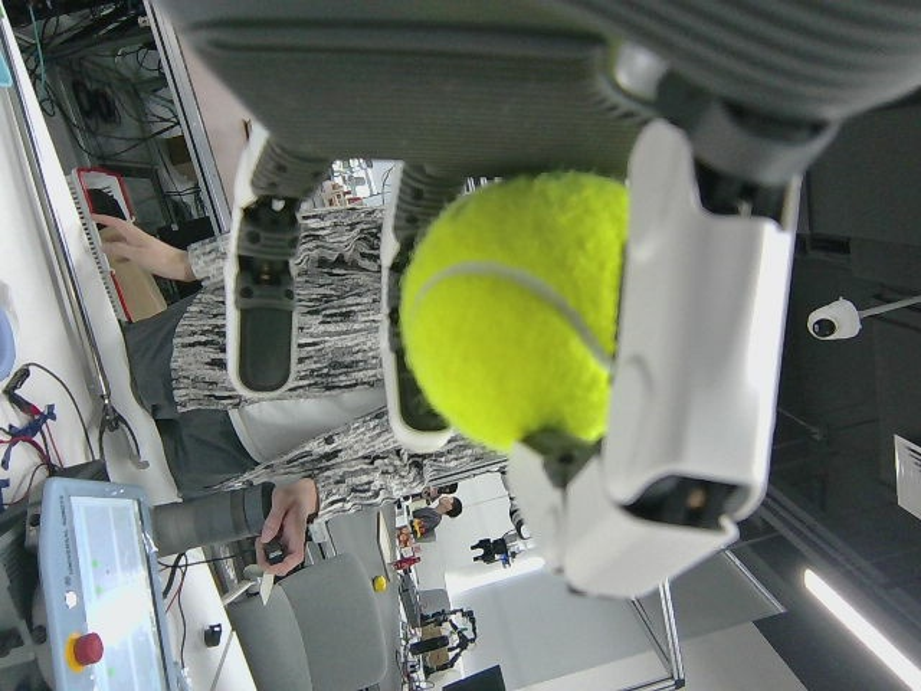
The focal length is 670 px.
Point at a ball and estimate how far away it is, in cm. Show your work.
Location: (510, 291)
Opposite edges: (495, 448), (522, 178)
Apparent span = √((522 − 495)² + (448 − 178)²) = 271 px
Actual span ≈ 4.3 cm
Depth = focal length × actual span ÷ apparent span = 670 × 4.3 ÷ 271 = 10.6 cm
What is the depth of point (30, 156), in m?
0.921
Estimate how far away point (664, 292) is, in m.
0.068
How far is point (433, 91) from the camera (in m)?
0.084
